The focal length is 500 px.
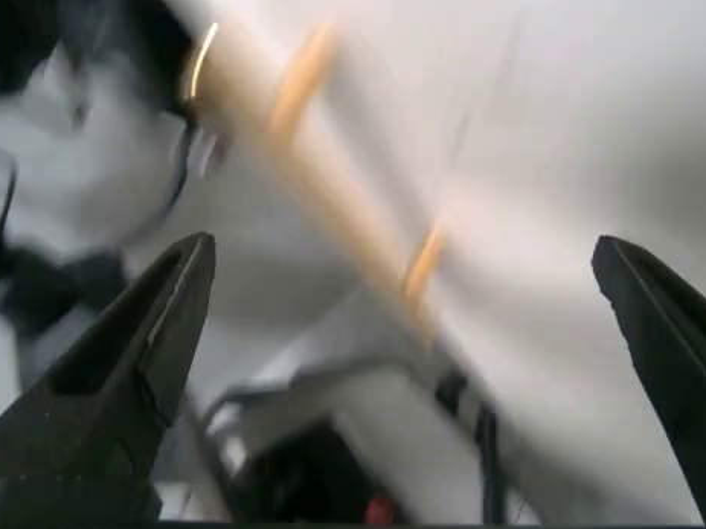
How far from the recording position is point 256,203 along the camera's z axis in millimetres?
776

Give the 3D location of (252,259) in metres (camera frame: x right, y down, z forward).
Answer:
(-0.165, -0.008, 0.834)

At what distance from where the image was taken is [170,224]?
736mm

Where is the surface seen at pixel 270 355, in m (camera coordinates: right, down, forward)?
(-0.158, 0.177, 0.982)

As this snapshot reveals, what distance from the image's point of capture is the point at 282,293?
907 mm

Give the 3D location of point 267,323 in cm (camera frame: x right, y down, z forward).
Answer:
(-15.6, 10.9, 93.3)

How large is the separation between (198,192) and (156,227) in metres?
0.078

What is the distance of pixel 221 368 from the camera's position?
94.4 centimetres

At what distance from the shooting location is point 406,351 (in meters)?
0.853

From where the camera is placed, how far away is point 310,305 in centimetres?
95.6

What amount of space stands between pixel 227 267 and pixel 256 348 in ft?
0.672

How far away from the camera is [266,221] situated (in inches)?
31.67

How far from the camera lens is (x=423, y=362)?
2.723ft

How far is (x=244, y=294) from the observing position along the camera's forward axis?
871 millimetres
